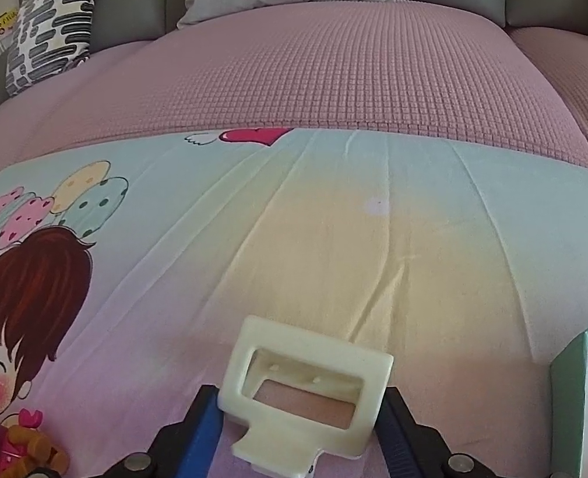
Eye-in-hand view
Has the spot at column 198, row 368 got more than 80 mm of space between it and the camera?
1. Yes 2. No
Answer: 1
Has the spot at column 205, row 331 got more than 69 mm of space between it and the camera?
1. Yes 2. No
Answer: 1
Has the pink waffle cover at column 345, row 74 got more than 100 mm of space between it and the camera?
1. Yes 2. No
Answer: 1
Has the spot at column 557, row 195 got more than 100 mm of space between it and the camera?
1. Yes 2. No
Answer: 1
